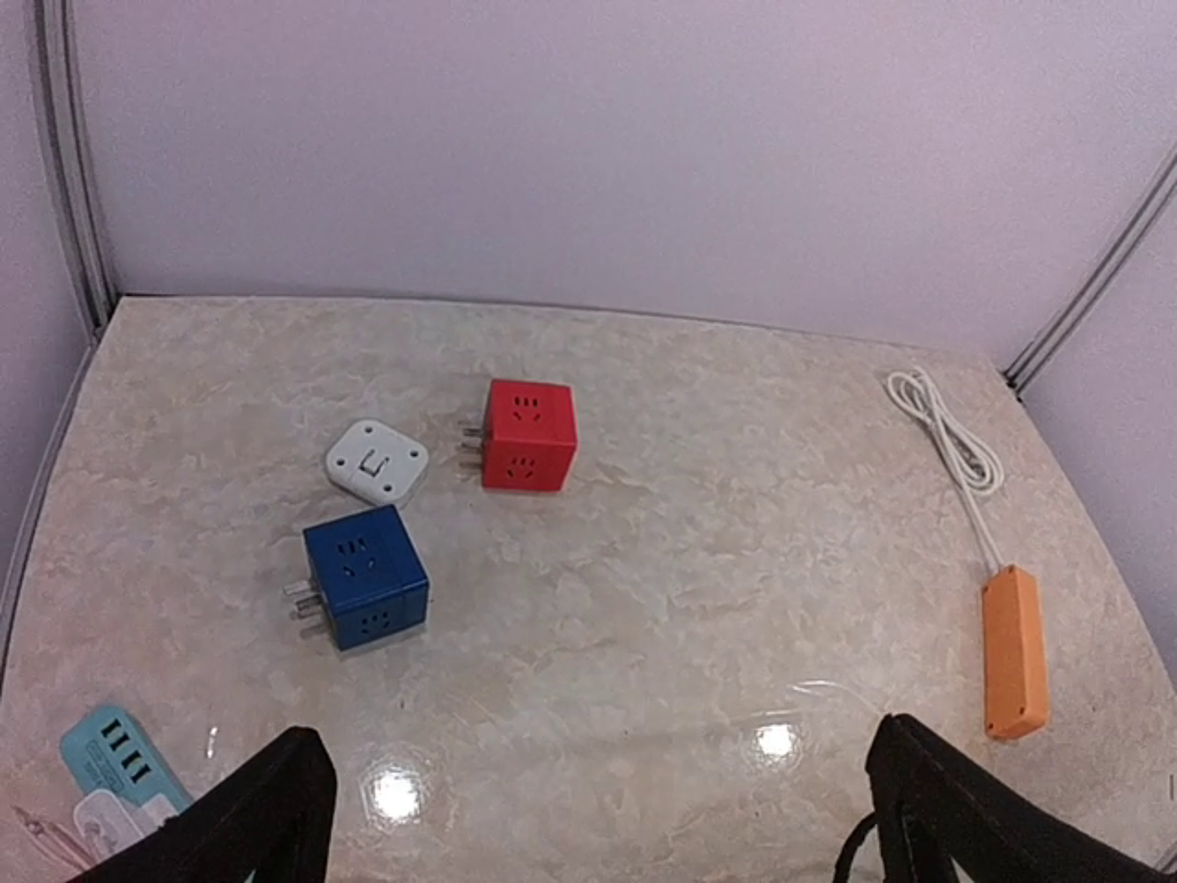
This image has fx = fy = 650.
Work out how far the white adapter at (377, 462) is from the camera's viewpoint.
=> 44.1 cm.
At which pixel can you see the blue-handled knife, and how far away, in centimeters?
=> I don't see a blue-handled knife.
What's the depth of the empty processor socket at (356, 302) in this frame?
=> I can't find the empty processor socket in this picture.
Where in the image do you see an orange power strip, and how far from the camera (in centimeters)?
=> (1016, 648), 45.1 cm
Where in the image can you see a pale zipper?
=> I don't see the pale zipper anywhere in the frame.
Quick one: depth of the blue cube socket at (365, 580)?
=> 33.8 cm.
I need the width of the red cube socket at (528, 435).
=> 6.4 cm.
